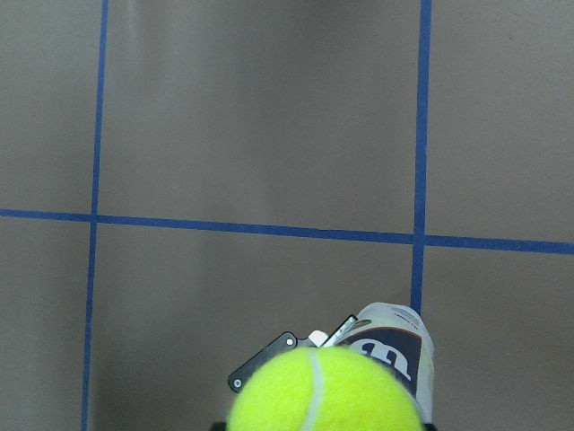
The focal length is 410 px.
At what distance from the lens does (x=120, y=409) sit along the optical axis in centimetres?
51.3

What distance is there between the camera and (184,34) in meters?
0.49

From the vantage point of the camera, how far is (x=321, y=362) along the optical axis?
0.450 ft

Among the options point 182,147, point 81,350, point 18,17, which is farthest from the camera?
point 18,17

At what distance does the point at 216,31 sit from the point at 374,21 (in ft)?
0.59

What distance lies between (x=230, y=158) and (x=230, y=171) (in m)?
0.01

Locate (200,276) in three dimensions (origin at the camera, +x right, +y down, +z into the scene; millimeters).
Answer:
(-100, 72, 476)

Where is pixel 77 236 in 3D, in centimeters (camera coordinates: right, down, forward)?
(-27.4, 3.0, 54.0)

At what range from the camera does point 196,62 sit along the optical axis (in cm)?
48.1

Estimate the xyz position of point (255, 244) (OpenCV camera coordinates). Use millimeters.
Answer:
(-35, 34, 453)

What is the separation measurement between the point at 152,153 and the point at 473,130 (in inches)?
14.04

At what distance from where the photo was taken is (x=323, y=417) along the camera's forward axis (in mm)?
121

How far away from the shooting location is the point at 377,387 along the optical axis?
0.430 feet

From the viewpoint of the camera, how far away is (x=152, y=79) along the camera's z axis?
502 mm

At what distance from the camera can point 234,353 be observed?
18.11 inches

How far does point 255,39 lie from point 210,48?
5.6 centimetres

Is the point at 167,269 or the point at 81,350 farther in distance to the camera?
the point at 81,350

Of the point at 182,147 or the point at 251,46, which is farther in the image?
the point at 182,147

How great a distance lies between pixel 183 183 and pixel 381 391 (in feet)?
1.30

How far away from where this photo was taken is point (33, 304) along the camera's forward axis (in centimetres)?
56.6

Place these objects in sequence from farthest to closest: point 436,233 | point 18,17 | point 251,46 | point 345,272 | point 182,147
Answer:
point 18,17
point 182,147
point 251,46
point 345,272
point 436,233

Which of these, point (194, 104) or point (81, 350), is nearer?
point (194, 104)

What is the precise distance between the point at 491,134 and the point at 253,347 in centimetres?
32.1
